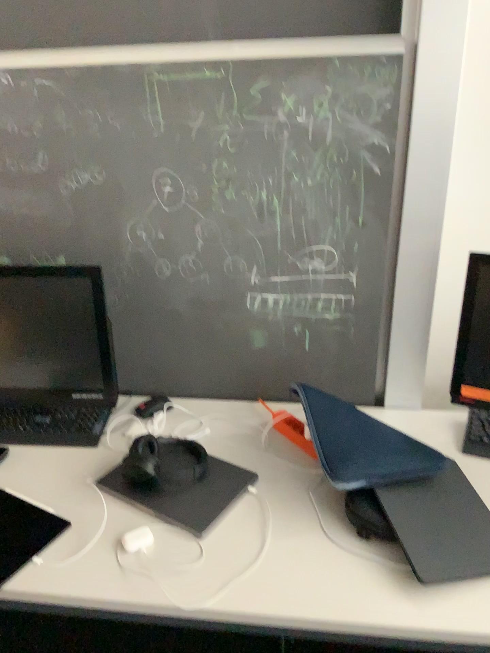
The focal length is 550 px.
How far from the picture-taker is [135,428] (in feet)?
4.74

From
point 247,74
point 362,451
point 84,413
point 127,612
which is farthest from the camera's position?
point 84,413

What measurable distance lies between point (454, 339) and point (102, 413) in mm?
1065

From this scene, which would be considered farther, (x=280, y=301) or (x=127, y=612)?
(x=280, y=301)

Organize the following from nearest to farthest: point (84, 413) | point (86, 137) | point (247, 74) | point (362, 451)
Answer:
point (362, 451)
point (247, 74)
point (86, 137)
point (84, 413)

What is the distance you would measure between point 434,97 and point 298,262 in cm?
51

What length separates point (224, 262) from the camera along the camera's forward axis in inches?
57.5

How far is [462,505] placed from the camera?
1.10m

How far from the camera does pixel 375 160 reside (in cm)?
131

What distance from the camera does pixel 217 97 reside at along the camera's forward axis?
130cm

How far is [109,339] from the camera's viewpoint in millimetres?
1596

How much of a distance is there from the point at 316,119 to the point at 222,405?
808 mm

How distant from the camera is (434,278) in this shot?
1.62 meters

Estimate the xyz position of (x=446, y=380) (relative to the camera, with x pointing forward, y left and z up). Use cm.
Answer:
(173, -64, -19)

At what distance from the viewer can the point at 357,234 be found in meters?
1.38

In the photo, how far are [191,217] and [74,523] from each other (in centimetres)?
78

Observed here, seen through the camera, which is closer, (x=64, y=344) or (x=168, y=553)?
(x=168, y=553)

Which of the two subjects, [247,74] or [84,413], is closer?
[247,74]

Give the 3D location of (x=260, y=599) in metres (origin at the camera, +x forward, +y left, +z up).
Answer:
(0.98, -0.03, -0.50)

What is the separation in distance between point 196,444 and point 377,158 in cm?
83

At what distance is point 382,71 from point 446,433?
2.92 ft

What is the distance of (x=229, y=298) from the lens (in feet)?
4.92

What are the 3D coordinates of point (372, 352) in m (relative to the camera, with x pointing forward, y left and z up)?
(1.51, -0.36, -0.09)
